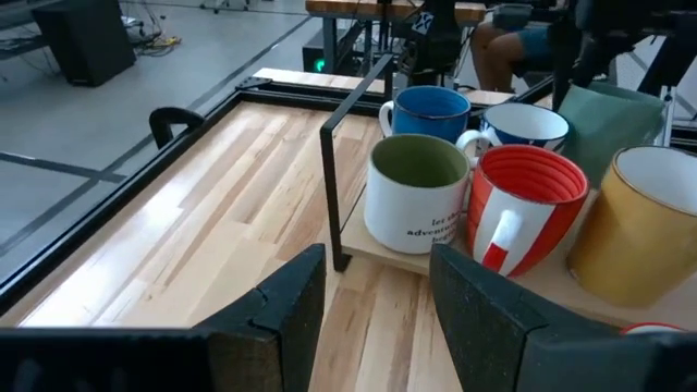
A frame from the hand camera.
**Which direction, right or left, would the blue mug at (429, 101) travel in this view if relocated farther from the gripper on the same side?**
Right

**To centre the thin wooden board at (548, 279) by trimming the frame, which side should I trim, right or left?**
Left

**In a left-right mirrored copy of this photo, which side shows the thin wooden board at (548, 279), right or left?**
Left

